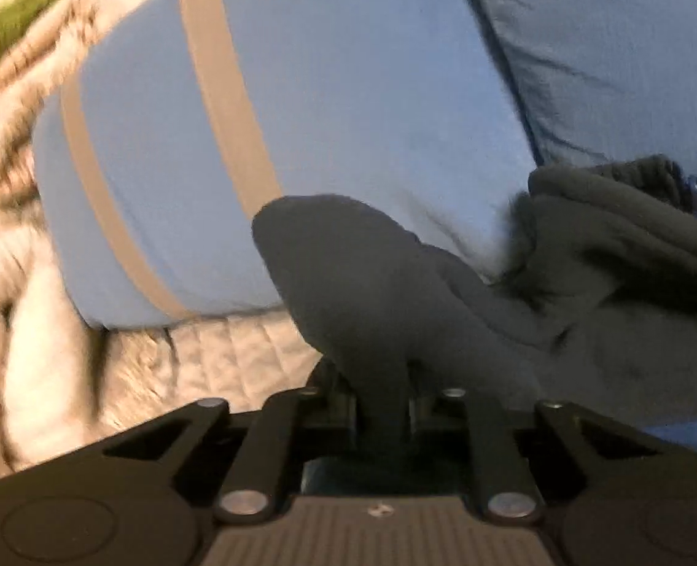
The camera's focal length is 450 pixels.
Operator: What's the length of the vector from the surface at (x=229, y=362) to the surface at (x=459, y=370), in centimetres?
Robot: about 36.5 cm
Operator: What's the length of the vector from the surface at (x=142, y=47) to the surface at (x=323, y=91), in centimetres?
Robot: about 18.3 cm
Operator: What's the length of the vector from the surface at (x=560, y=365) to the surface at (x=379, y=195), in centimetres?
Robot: about 15.7 cm
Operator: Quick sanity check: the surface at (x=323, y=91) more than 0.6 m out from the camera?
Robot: no
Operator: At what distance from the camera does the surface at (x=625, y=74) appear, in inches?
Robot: about 7.4 in
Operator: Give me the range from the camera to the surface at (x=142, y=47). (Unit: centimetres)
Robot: about 32.6 cm
